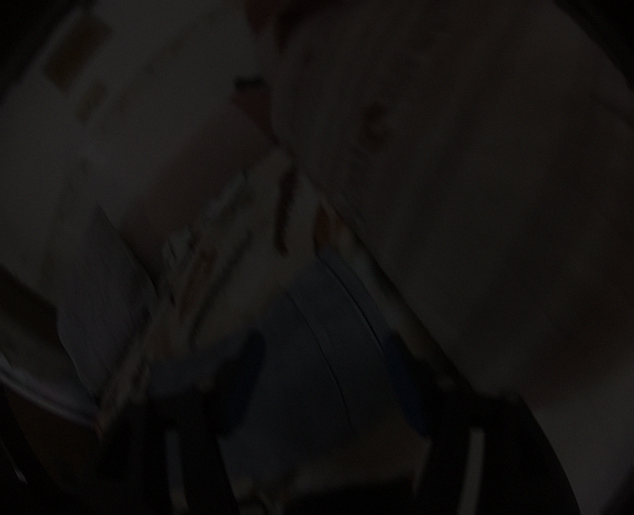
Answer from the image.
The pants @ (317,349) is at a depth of 21 centimetres.
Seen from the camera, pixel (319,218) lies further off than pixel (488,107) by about 24 centimetres.
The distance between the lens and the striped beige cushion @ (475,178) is 11 centimetres.
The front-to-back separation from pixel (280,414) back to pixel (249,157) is 39 centimetres.
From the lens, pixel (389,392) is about 17 centimetres away.
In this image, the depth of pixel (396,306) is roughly 21 centimetres.
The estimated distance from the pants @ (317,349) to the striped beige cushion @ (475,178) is 18 centimetres.
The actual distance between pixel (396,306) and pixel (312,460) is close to 17 centimetres.
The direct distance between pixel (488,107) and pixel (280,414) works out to 29 centimetres.
